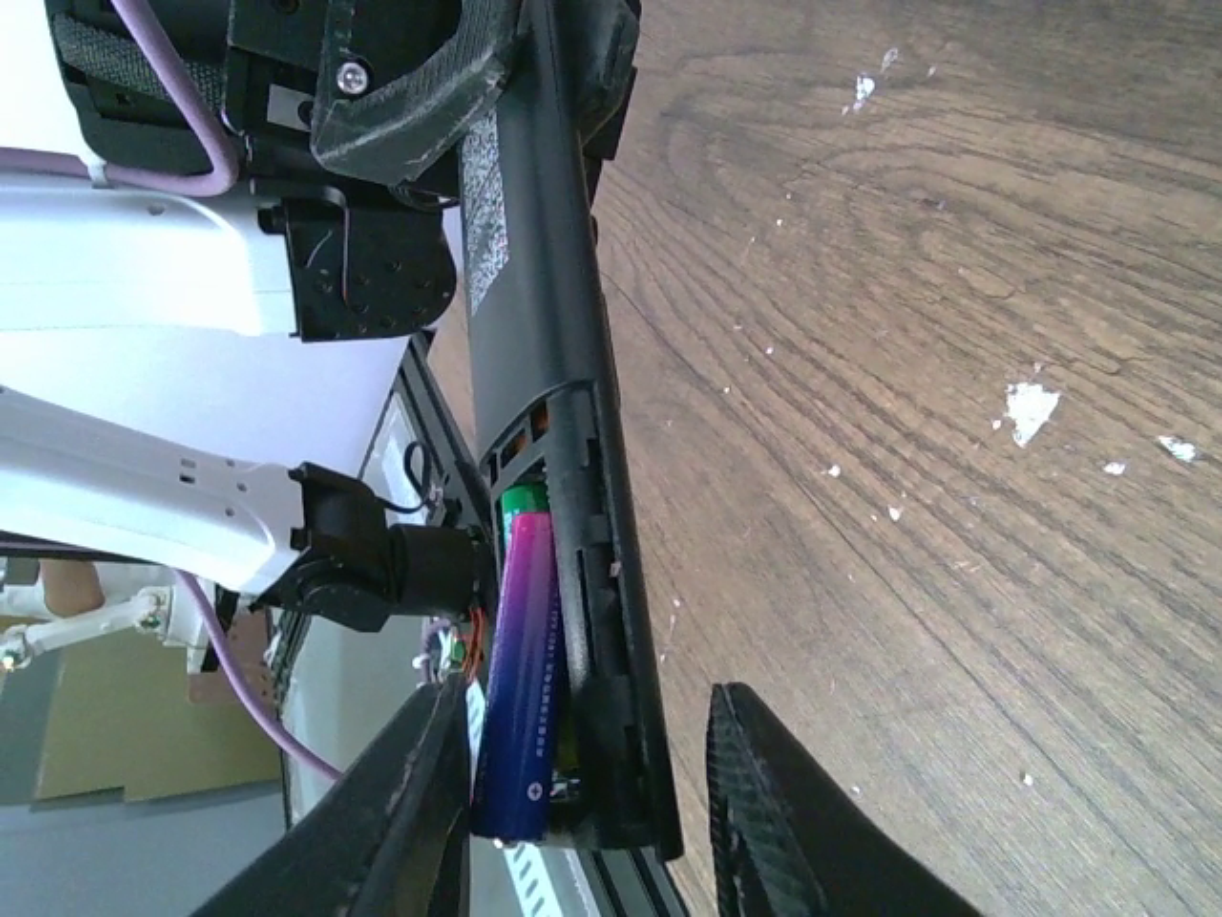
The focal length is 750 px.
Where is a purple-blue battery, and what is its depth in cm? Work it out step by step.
Pixel: (510, 797)
Edges: (505, 841), (547, 512)
Size in pixels = sqrt((547 - 505)^2 + (841 - 512)^2) = 332 px
Actual size ≈ 4.4 cm
Distance = focal length * actual size / size in pixels = 750 * 4.4 / 332 = 9.9 cm
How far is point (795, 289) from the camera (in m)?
0.33
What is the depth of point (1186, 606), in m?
0.20
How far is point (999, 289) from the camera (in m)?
0.25
